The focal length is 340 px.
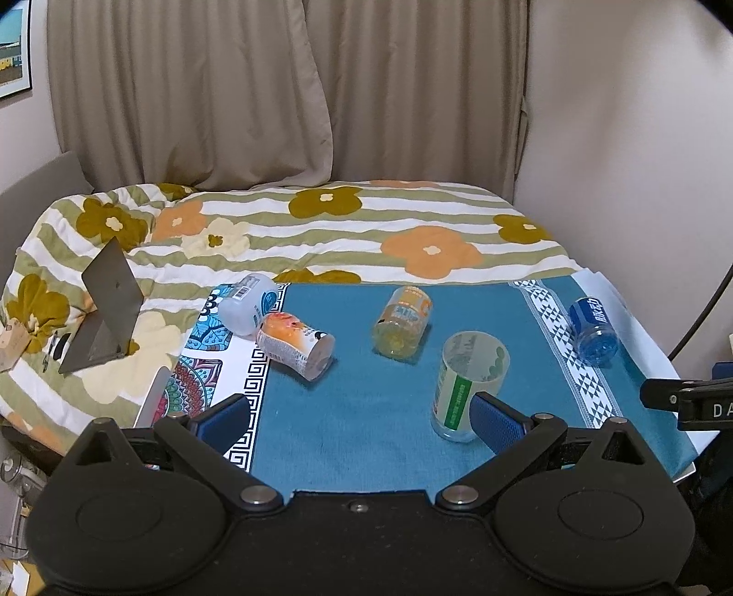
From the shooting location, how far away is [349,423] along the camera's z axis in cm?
36.1

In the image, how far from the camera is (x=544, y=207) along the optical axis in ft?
4.130

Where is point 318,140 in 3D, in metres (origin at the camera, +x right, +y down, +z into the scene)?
(-0.171, -0.715, 1.239)

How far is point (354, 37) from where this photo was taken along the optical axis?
1053 mm

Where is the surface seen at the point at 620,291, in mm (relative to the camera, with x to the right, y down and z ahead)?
(861, -89, 888)

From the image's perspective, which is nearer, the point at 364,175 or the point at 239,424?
the point at 239,424

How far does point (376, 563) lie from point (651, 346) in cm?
52.6

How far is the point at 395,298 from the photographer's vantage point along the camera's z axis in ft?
1.436

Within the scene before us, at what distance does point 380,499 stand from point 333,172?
159.7 centimetres

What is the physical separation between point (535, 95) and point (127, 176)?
1931 mm

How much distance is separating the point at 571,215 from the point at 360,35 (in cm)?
110.8

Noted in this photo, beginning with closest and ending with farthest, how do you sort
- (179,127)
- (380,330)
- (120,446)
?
(120,446)
(380,330)
(179,127)

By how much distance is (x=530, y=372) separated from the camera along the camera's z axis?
16.13 inches

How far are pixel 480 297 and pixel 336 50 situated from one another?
1.224 metres

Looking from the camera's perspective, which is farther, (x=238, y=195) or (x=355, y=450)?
(x=238, y=195)

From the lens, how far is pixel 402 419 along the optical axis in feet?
1.200

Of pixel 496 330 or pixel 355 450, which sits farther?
pixel 496 330

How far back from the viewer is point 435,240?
3.348ft

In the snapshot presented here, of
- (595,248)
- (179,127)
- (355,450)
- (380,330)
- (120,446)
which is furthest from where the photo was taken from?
(179,127)

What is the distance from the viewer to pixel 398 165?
150.2 cm

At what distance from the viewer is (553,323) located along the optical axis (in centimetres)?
48.2

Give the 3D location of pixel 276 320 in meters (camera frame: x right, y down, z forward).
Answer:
(-0.099, 0.002, 0.395)

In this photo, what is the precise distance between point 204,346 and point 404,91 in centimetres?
136.0
